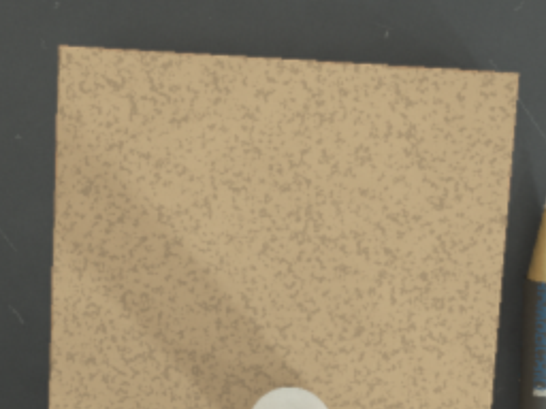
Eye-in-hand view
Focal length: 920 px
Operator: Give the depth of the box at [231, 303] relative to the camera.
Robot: 0.284 m
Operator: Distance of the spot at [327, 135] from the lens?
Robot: 0.277 m
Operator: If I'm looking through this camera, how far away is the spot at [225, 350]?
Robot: 0.286 m
